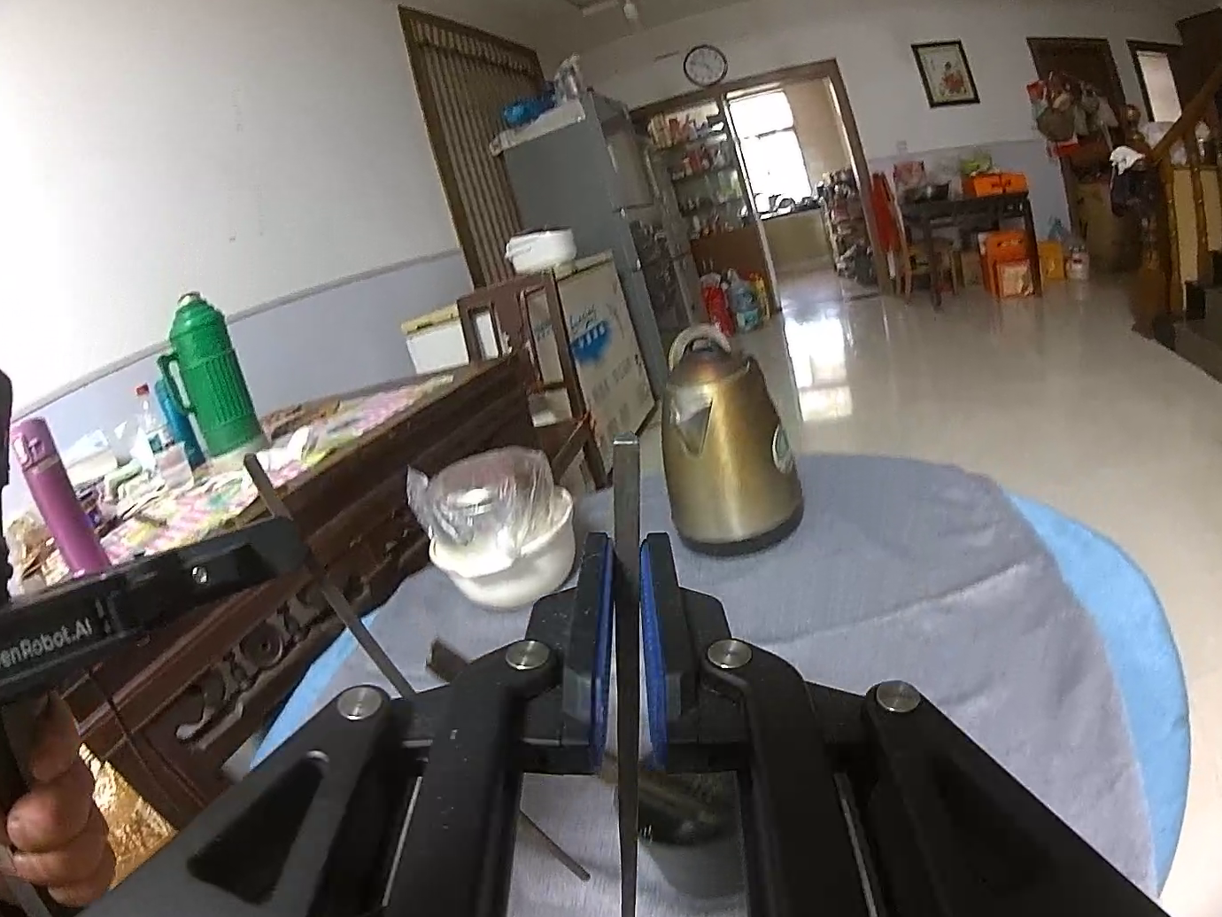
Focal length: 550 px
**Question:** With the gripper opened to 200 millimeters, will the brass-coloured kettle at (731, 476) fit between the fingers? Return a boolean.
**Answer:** true

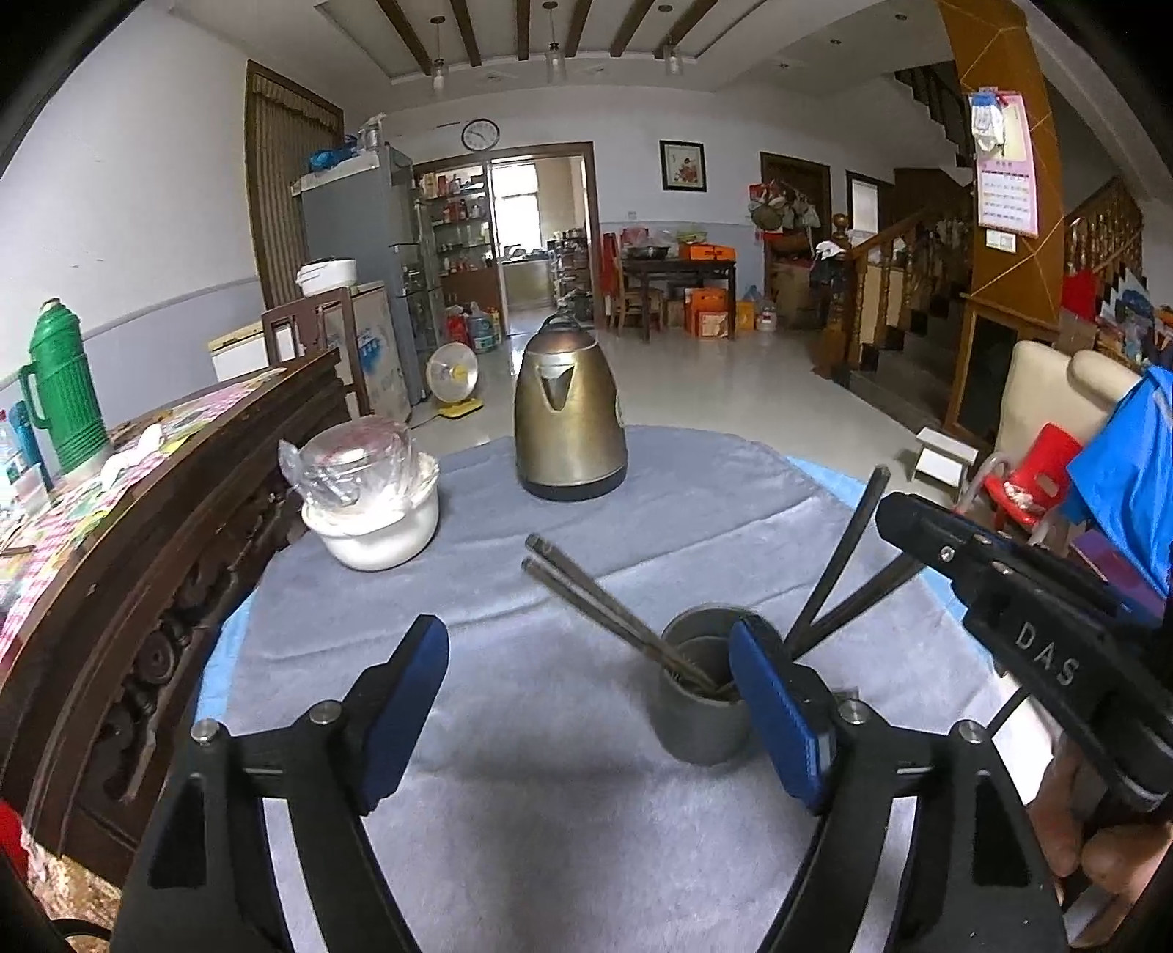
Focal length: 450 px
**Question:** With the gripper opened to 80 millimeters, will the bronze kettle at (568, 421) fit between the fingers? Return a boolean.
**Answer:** false

